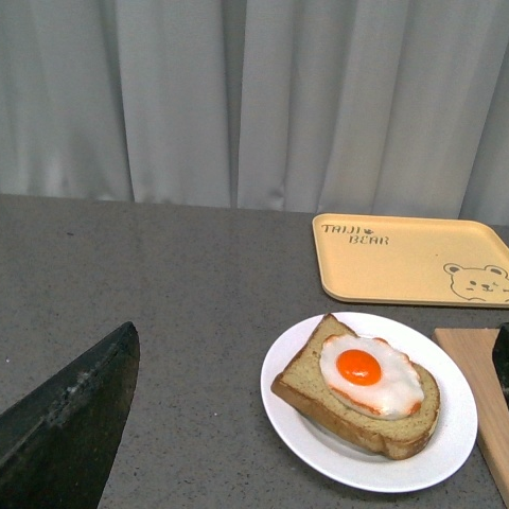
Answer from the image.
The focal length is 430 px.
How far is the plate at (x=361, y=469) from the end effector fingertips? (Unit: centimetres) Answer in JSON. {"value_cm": 27.9}
